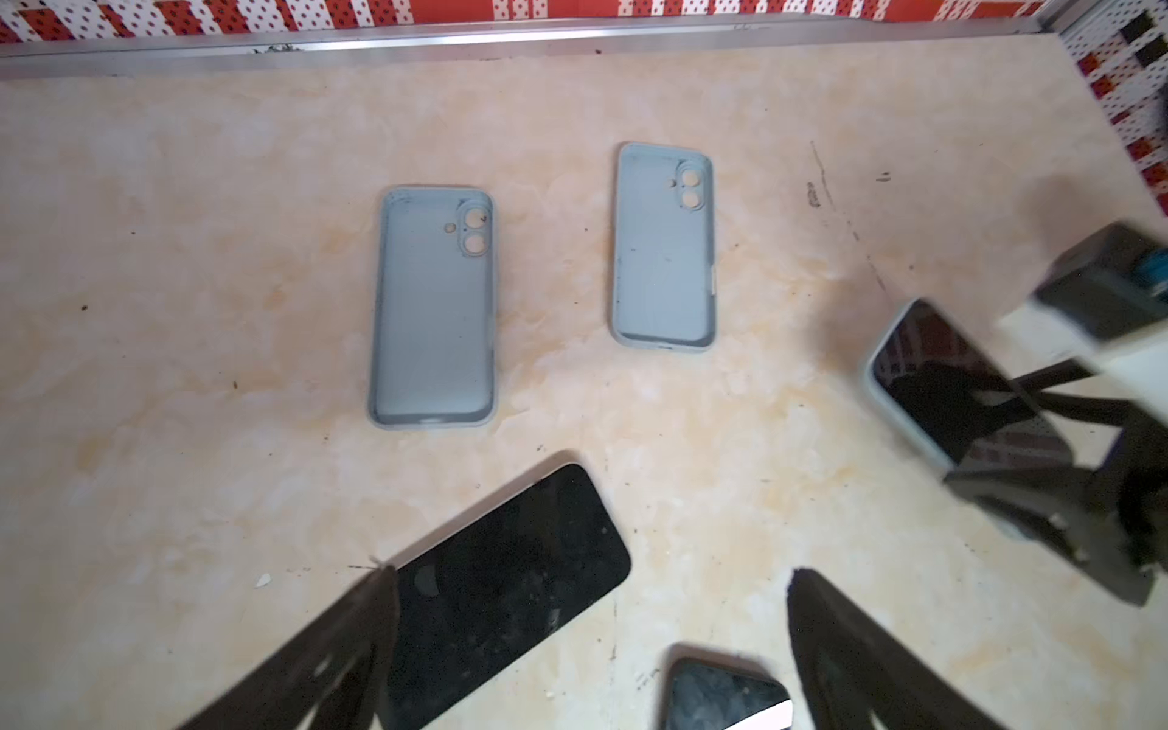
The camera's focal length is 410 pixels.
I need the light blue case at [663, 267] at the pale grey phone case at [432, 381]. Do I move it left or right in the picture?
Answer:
left
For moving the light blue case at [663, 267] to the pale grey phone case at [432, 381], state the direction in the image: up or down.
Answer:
down
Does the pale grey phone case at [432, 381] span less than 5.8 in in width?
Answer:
Yes.
